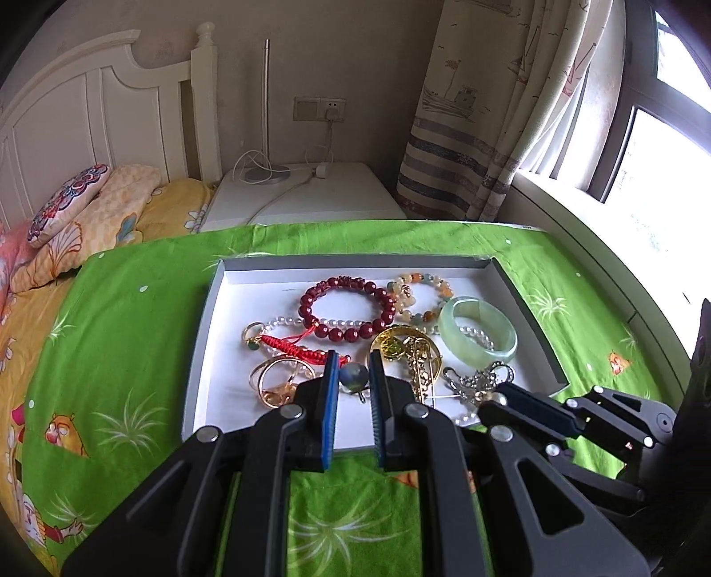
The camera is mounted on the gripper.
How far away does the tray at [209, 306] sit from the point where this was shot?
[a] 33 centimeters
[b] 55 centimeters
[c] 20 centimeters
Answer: c
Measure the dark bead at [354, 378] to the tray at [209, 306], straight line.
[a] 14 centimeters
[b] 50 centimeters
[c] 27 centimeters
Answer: a
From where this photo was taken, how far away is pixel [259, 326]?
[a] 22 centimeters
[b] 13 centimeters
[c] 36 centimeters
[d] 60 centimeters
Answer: a
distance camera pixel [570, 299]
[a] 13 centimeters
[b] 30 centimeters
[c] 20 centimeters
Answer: b
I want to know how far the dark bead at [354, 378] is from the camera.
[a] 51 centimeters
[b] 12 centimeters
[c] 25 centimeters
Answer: b
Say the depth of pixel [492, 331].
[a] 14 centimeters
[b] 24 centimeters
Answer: b
